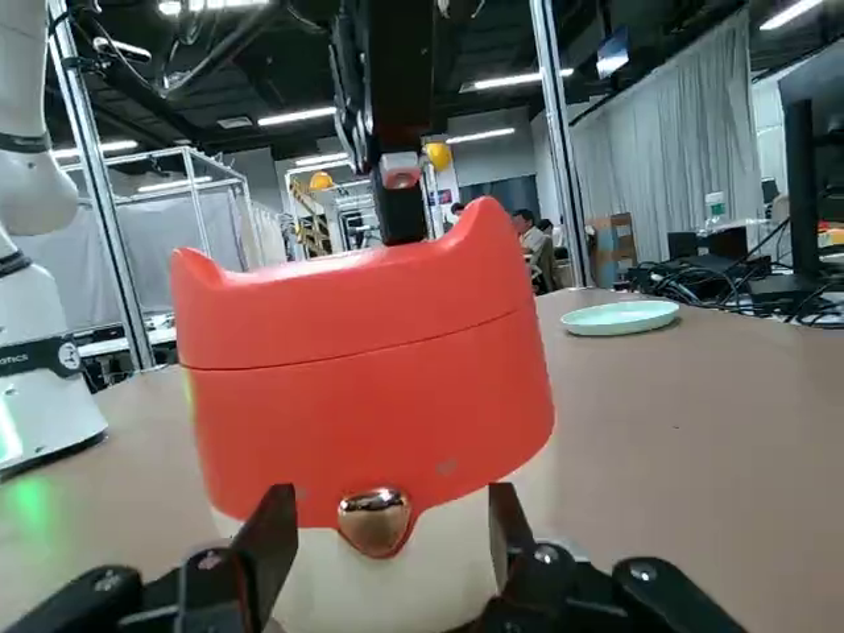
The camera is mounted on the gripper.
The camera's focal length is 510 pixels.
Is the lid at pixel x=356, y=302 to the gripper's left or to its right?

The answer is left.

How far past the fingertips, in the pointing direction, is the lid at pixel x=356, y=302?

Roughly 3.0 centimetres ahead of the tips.

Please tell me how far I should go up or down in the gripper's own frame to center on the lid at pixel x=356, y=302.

It's 5.7 centimetres up.

